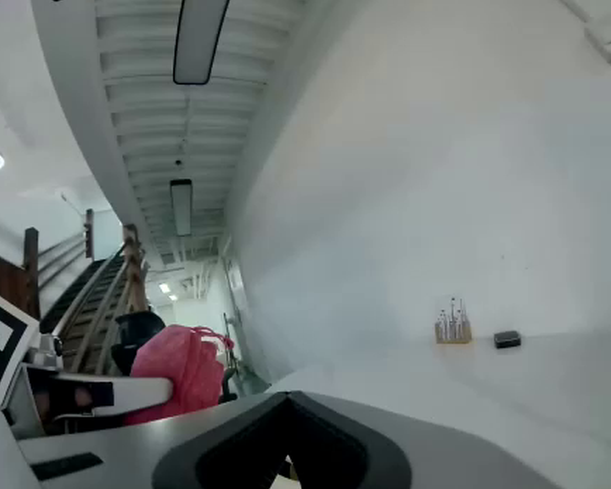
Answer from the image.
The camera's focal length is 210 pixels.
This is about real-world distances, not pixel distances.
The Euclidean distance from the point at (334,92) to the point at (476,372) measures 108.9 centimeters.
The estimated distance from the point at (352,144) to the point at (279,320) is 134.6 centimeters.
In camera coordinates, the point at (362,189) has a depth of 81.7 centimeters.
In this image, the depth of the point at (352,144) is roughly 83.2 centimeters.
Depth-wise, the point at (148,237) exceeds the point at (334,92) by 173.1 centimeters.
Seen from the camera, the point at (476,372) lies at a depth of 31.8 centimeters.
